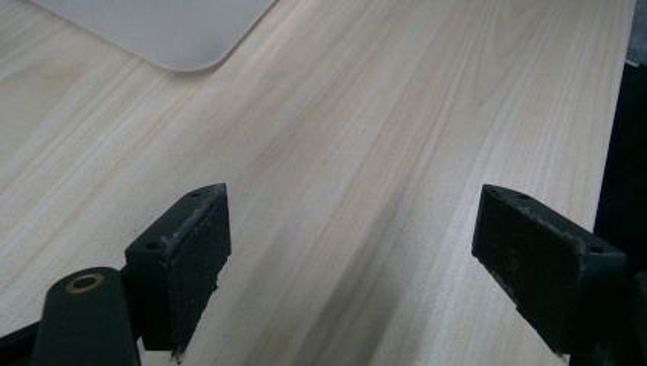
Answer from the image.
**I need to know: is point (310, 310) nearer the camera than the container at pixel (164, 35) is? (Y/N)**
Y

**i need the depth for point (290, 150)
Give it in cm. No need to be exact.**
Around 15 centimeters

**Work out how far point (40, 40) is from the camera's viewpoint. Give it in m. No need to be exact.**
Around 0.16 meters

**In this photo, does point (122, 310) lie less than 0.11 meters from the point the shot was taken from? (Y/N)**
Y

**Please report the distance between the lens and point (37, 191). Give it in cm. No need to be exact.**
Around 13 centimeters

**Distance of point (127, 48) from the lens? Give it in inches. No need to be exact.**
Around 6 inches

